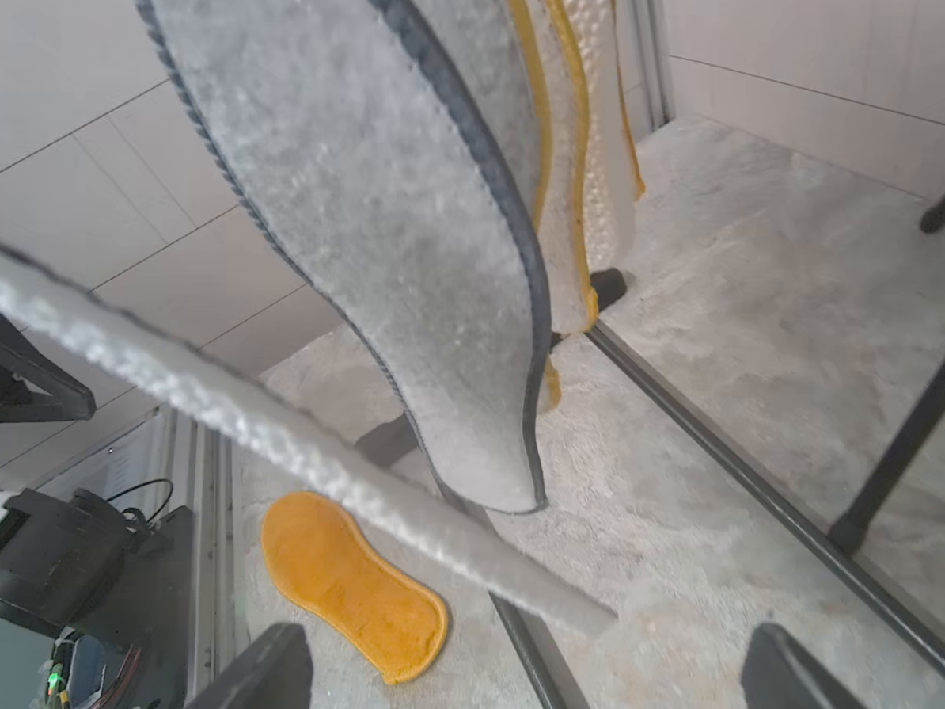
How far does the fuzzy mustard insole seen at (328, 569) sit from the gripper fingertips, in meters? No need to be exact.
0.42 meters
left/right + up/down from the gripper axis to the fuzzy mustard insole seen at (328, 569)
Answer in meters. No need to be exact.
0.17 meters to the left / 0.28 meters down
